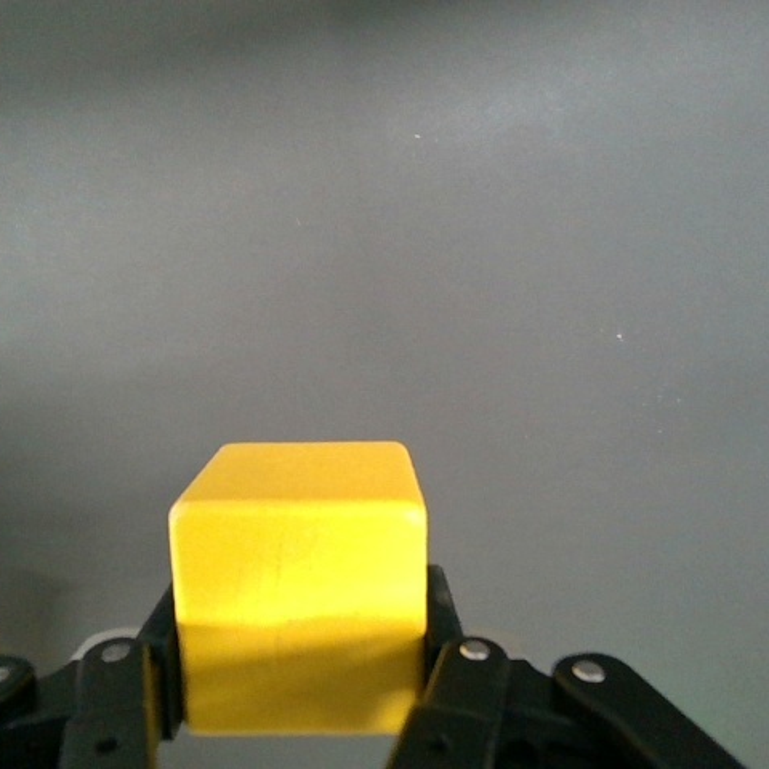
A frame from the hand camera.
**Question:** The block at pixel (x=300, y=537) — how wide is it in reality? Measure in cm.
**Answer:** The block at pixel (x=300, y=537): about 5.0 cm.

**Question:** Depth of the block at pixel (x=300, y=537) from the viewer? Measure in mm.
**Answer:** About 122 mm.

